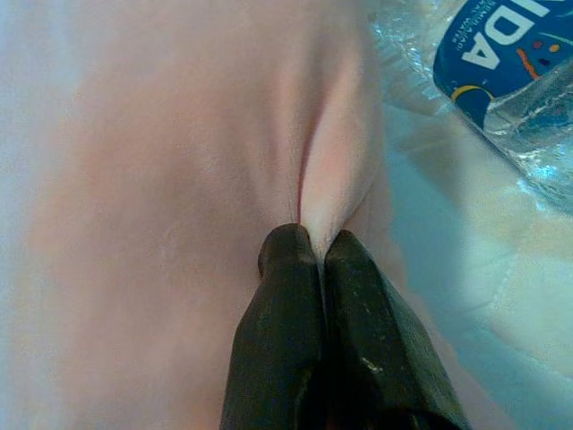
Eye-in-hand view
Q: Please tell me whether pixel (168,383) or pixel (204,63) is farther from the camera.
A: pixel (204,63)
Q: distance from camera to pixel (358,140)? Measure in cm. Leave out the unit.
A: 10.4
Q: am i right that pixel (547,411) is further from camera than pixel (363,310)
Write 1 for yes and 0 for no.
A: 1
